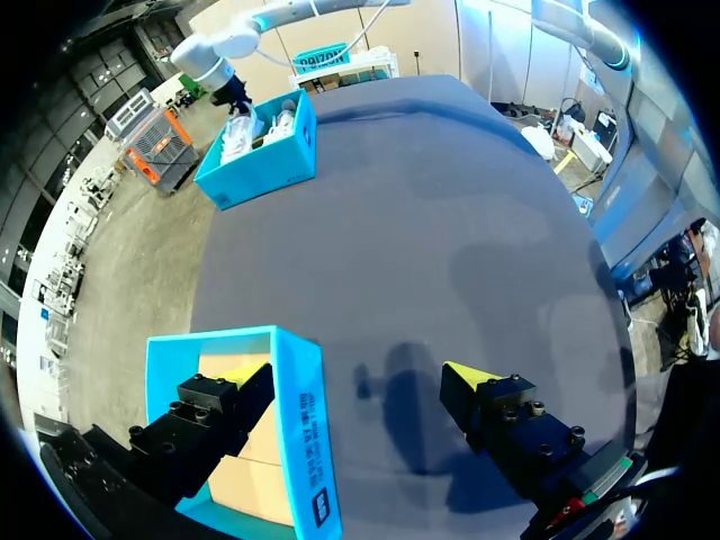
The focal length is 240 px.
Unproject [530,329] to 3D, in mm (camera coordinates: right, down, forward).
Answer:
(288, 89, 314)

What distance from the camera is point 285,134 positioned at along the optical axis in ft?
1.79

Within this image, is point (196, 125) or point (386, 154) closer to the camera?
point (386, 154)

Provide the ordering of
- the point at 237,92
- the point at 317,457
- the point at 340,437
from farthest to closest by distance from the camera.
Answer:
the point at 237,92, the point at 340,437, the point at 317,457

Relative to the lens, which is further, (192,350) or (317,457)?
(192,350)

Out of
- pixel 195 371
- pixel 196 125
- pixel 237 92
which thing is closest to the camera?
pixel 195 371

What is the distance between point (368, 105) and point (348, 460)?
1.00 metres

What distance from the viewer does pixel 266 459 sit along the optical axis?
30.2cm

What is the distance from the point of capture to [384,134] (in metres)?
0.59

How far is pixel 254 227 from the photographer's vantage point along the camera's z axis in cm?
53.3

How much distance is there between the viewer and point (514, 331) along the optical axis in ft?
1.05

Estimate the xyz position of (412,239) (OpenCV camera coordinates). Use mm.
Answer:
(101, -68, 430)

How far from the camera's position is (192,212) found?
6.581ft

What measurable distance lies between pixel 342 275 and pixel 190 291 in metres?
1.71

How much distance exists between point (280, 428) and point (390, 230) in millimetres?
376

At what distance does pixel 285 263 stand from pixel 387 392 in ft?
1.02

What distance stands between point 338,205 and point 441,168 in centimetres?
26.0

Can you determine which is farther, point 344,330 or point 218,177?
point 218,177

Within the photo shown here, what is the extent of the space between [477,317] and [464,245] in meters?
0.14

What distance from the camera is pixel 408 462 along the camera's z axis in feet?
0.89

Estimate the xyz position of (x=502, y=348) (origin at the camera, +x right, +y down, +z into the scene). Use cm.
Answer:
(22.9, 11.5, 31.6)

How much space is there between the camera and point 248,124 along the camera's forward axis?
1.793 ft

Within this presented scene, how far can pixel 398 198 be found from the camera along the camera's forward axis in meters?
0.48
